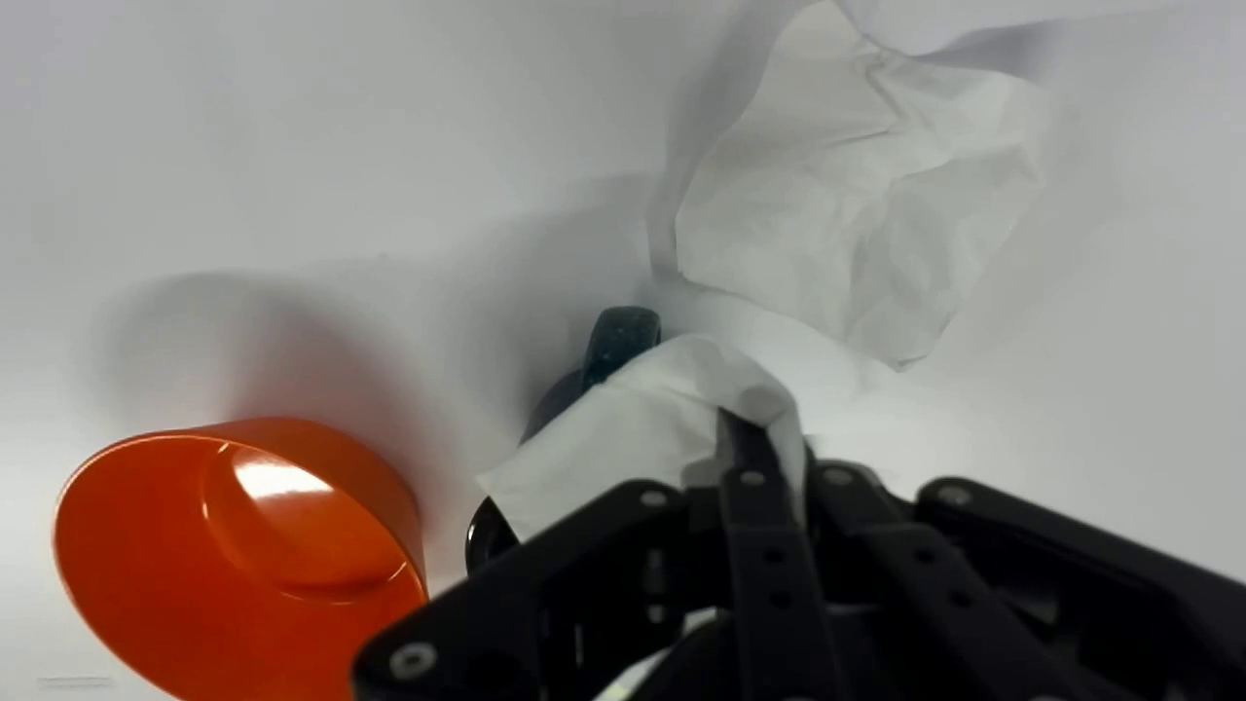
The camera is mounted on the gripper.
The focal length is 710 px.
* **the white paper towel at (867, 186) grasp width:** 11.9 centimeters.
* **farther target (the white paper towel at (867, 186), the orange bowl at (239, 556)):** The orange bowl.
